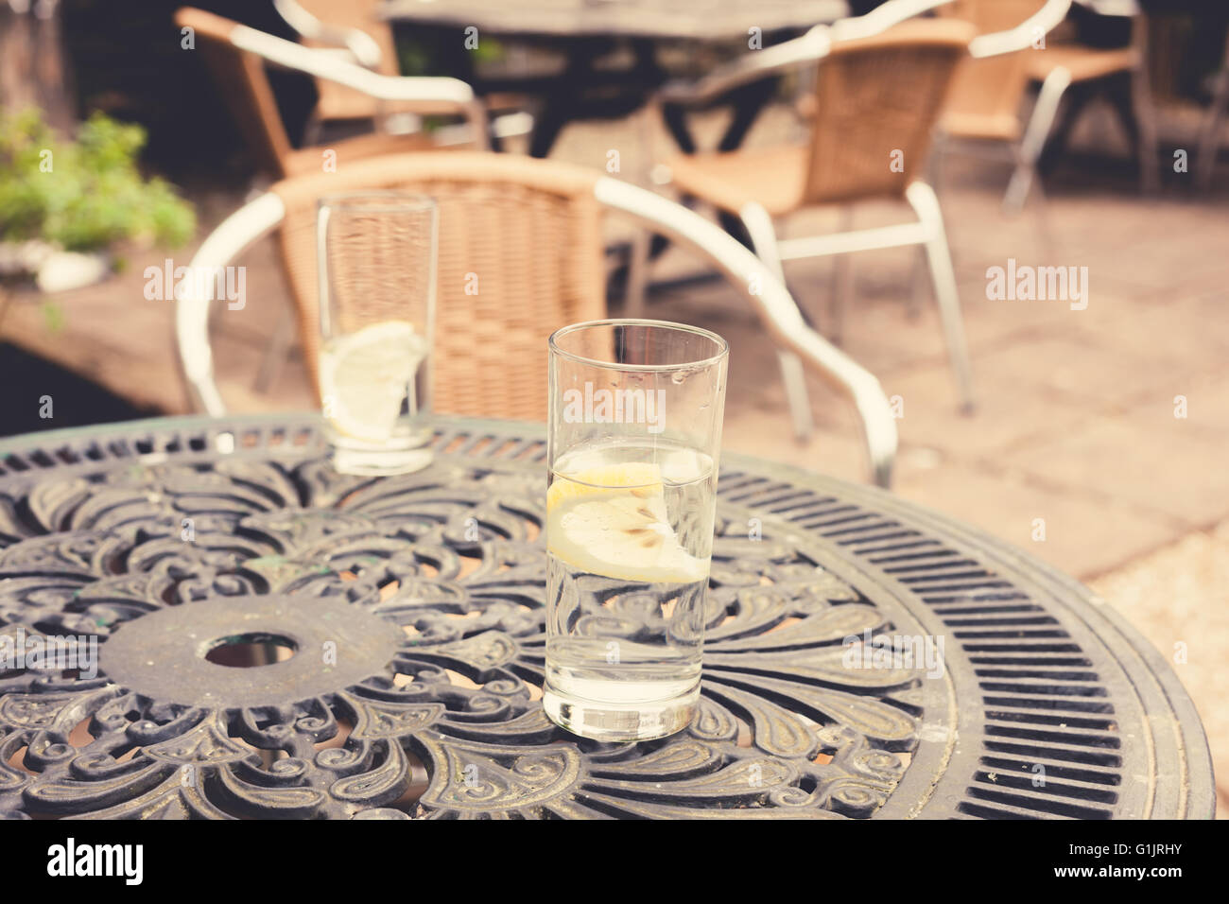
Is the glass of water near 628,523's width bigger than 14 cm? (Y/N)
N
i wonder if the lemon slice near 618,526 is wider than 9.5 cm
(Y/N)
N
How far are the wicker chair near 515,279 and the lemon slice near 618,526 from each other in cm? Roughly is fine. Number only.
56
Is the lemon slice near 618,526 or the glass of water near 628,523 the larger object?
glass of water
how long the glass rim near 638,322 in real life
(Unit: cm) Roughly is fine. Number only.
7
